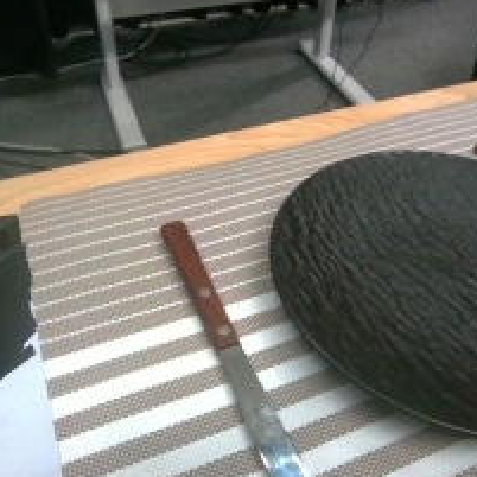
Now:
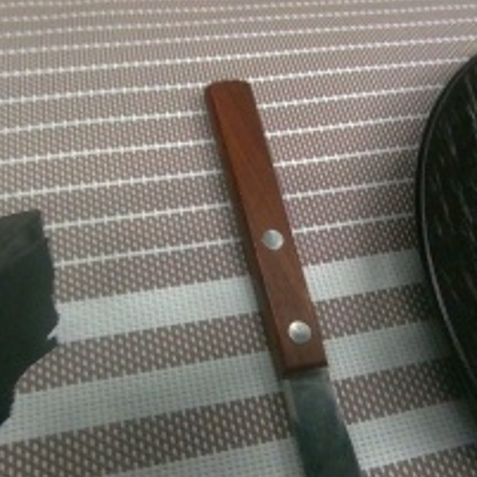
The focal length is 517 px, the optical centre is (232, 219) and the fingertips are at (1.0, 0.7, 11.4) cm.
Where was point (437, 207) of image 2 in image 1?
[282, 260]
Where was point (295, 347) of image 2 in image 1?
[223, 337]
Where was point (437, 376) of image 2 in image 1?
[300, 344]
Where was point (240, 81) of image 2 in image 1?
[178, 221]
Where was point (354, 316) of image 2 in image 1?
[254, 325]
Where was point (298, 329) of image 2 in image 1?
[223, 329]
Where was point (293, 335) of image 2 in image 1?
[220, 332]
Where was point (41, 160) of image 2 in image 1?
[72, 281]
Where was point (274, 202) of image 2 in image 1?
[204, 276]
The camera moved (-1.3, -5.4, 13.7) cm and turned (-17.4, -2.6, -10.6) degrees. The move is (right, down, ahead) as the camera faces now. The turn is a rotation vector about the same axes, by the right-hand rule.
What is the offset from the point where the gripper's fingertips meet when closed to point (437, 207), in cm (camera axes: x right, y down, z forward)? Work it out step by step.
Same point in image 1: (282, 260)
Lens distortion: small
Corrected for the turn = (282, 260) rotated by (17.4, 2.6, 10.6) degrees = (313, 113)
Shift in x = 313 − 437 = -124 px
Pixels from centre = 313 − 232 = 81 px
Depth = (focal length × move right − pixels from centre × move ahead) / shift = (517 × (-1.3) − 81 × 13.7) / (-124) = (-672.1 − 1109.7) / (-124) = -1781.8 / (-124) = 14.4 cm
Right of the camera = (x − centre x) × depth / focal length = (437 − 232) × 14.4 / 517 = 5.7 cm
Down from the camera = (y − centre y) × depth / focal length = (207 − 219) × 14.4 / 517 = -0.3 cm
Offset = (right, down, depth) − fingertips = (5.7, -0.3, 14.4) − (1.0, 0.7, 11.4) = (4.7, -1.0, 3.0) cm
Between the fingers? no
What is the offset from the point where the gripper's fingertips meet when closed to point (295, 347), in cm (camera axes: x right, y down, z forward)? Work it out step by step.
Same point in image 1: (223, 337)
Lens distortion: small
Corrected for the turn = (223, 337) rotated by (17.4, 2.6, 10.6) degrees = (240, 177)
Shift in y = 177 − 347 = -170 px
Pixels from centre = 177 − 219 = -42 px
Depth = (focal length × move down − pixels from centre × move ahead) / shift = (517 × (-5.4) − (-42) × 13.7) / (-170) = (-2791.8 − (-575.4)) / (-170) = -2216.4 / (-170) = 13.0 cm
Right of the camera = (x − centre x) × depth / focal length = (295 − 232) × 13.0 / 517 = 1.6 cm
Down from the camera = (y − centre y) × depth / focal length = (347 − 219) × 13.0 / 517 = 3.2 cm
Offset = (right, down, depth) − fingertips = (1.6, 3.2, 13.0) − (1.0, 0.7, 11.4) = (0.6, 2.5, 1.6) cm
Between the fingers? no
